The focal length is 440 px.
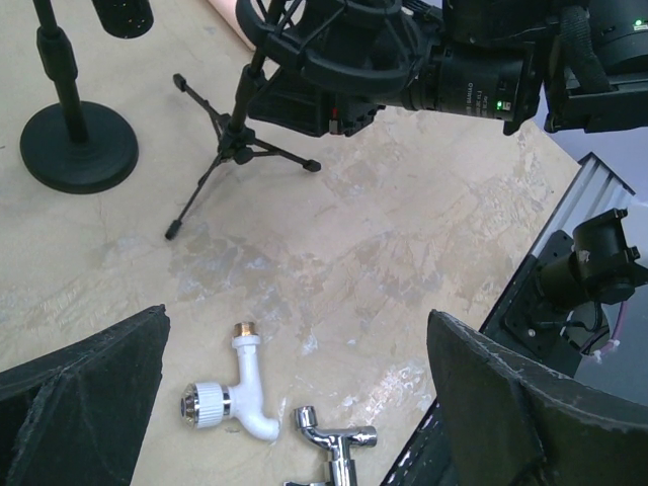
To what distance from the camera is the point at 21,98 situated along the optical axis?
0.46 m

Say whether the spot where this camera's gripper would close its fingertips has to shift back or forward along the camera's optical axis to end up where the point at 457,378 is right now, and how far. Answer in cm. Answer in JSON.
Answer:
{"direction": "back", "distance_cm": 3.2}

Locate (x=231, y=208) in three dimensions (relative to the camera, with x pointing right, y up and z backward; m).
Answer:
(-0.104, 0.039, -0.487)

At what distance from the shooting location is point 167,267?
43.7cm

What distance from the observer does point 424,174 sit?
0.60 meters

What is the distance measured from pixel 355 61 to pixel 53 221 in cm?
33.3

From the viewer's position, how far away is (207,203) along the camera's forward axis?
480 mm

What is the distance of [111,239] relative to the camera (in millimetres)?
430

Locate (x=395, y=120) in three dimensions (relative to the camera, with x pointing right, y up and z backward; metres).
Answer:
(0.103, 0.176, -0.629)

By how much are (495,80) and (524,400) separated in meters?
0.23

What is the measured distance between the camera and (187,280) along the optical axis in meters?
0.44

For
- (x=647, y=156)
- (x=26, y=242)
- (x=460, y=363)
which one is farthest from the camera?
(x=647, y=156)

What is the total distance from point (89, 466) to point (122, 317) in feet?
1.12

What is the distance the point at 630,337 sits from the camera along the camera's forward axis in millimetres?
592

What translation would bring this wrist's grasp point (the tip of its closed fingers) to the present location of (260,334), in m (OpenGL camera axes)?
(-0.055, -0.067, -0.292)

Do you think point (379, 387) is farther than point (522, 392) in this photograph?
Yes

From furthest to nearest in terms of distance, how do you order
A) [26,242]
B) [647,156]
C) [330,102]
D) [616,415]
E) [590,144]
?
[590,144] > [647,156] > [26,242] > [330,102] > [616,415]

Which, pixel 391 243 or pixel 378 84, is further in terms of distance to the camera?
pixel 391 243

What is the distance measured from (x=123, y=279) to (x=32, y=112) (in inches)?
8.41

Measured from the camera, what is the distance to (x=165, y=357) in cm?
40.2

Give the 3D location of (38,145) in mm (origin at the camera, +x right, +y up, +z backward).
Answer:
(-284, 97, -429)

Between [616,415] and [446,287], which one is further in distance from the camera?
[446,287]

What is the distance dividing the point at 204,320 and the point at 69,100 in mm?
236

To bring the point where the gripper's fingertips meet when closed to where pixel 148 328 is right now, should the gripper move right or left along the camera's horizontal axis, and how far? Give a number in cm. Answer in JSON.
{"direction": "left", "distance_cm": 4.3}

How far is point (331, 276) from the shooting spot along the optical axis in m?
0.49

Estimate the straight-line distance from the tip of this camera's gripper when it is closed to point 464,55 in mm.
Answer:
203

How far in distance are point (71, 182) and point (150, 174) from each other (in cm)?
7.8
